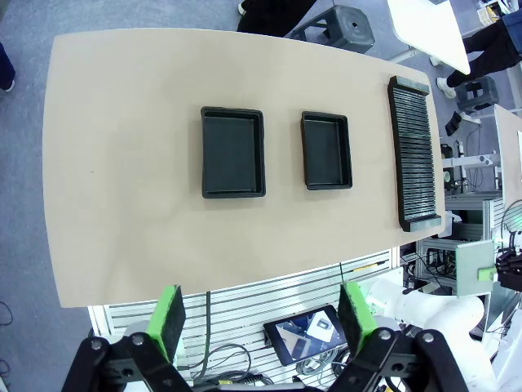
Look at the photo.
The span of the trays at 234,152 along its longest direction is 19.0 cm.
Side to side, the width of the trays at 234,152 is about 13.2 cm.
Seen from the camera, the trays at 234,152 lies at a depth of 63.5 cm.
